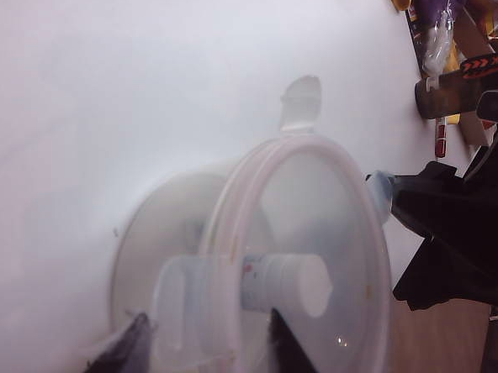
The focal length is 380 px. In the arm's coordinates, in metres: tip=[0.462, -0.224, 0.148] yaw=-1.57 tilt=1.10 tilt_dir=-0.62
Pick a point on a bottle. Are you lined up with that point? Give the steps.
Bottle: at (286, 283)
Going straight down, the gripper lands at: (33, 307)
Offset right in the picture ~ 0.099 m
Offset up in the picture ~ 0.014 m
Picture right, in the arm's axes = (cos(yaw), sin(yaw)) = (cos(-1.57), sin(-1.57)) = (0.001, -1.000)
Picture up, in the arm's axes = (-sin(yaw), cos(yaw)) = (1.000, 0.001)
Move = offset right * picture right + offset up * picture up = 0.099 * (0.001, -1.000) + 0.014 * (1.000, 0.001) = (0.014, -0.099) m
Target = tip + move = (0.462, -0.224) + (0.014, -0.099) = (0.476, -0.323) m
Distance to move = sqrt(0.014**2 + (-0.099)**2) = 0.100 m
Lined up (within 0.02 m)? 0.100 >= 0.02, so no
